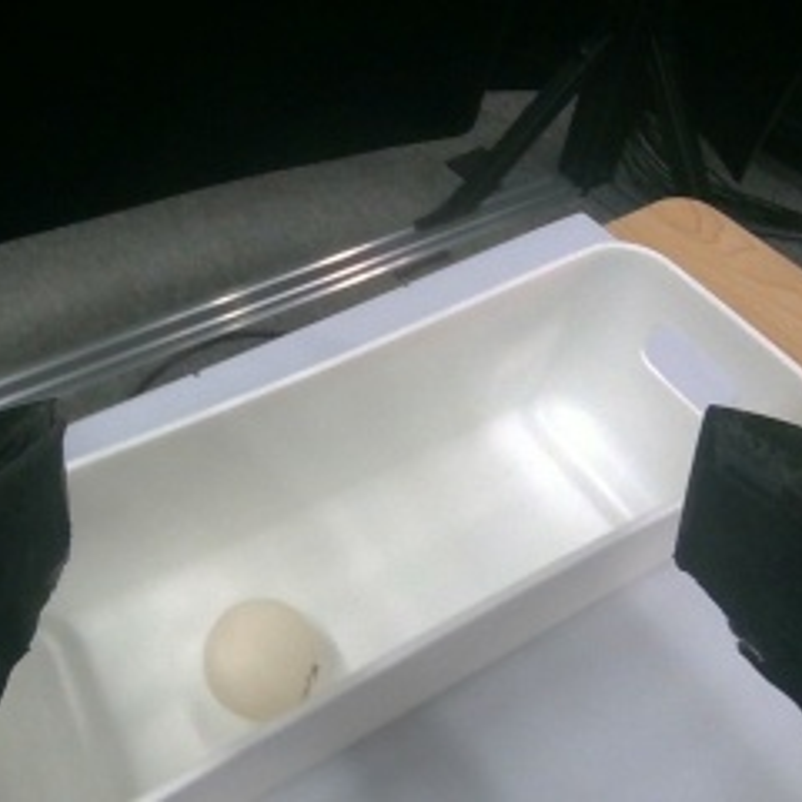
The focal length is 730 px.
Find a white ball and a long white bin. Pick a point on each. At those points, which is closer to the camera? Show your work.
White ball: at (262, 653), depth ≈ 27.6 cm
Long white bin: at (412, 476), depth ≈ 31.6 cm
Compare the depths: 27.6 < 31.6
Closer: white ball
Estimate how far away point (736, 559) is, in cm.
8.2
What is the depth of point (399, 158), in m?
1.51
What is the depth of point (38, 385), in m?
1.19
